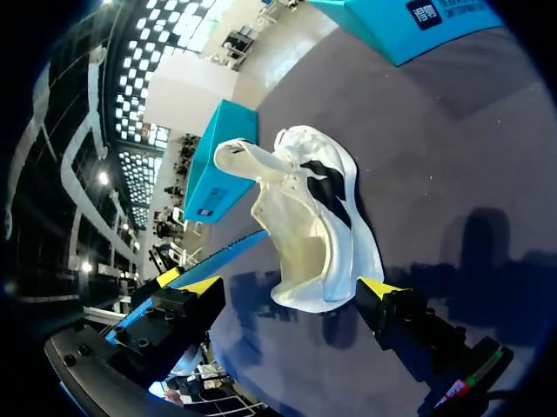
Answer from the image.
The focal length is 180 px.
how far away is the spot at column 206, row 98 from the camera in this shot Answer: 4.14 m
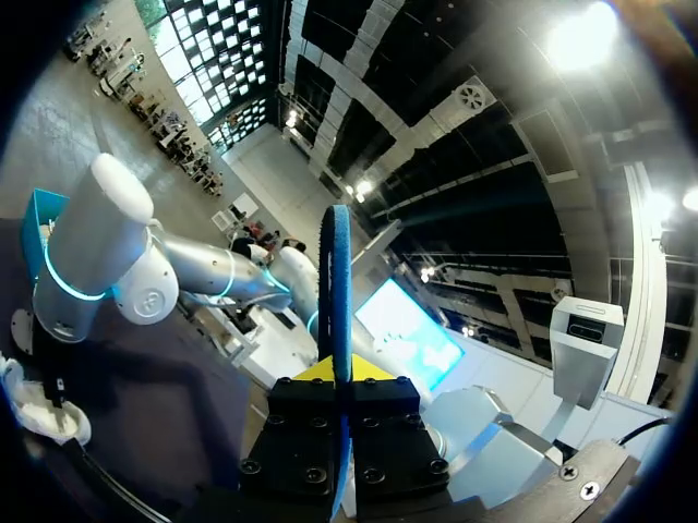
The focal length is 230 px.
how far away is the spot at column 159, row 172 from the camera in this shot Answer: 4.13 m
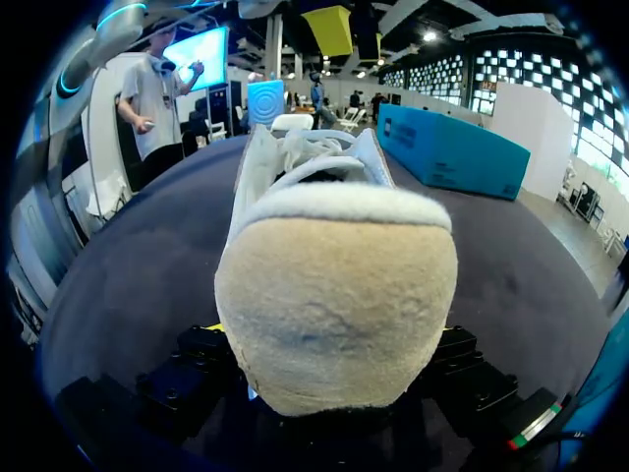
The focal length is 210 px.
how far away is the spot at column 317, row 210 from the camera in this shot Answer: 0.05 m
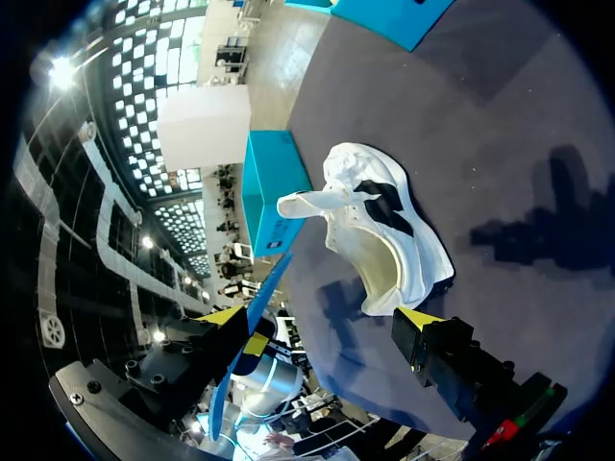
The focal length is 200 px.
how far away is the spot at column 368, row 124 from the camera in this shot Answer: 0.31 m
